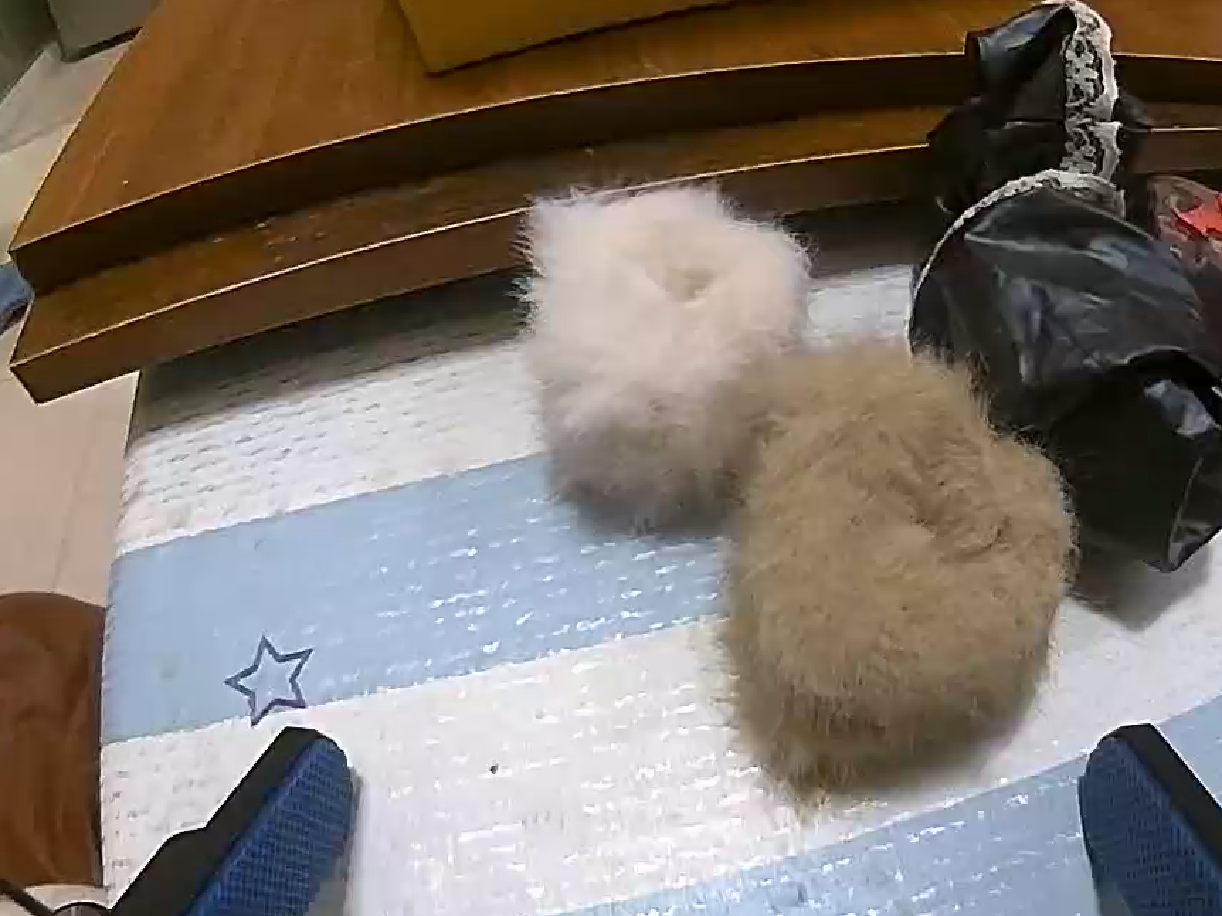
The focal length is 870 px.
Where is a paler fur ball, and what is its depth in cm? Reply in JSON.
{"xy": [665, 304], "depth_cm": 12.5}
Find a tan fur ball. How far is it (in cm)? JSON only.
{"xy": [902, 546], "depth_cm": 9.9}
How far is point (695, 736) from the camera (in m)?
0.12
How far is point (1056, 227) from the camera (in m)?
0.12
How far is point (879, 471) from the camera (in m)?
0.10
